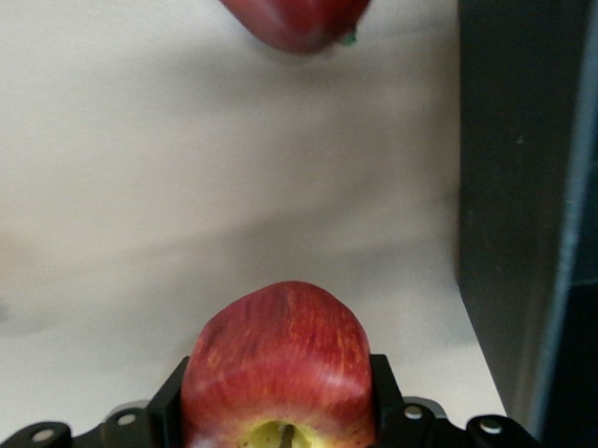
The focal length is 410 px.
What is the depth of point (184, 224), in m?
0.212
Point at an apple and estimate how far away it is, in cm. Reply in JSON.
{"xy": [277, 394], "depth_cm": 11.6}
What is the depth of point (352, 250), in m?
0.224
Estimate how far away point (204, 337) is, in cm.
14.0
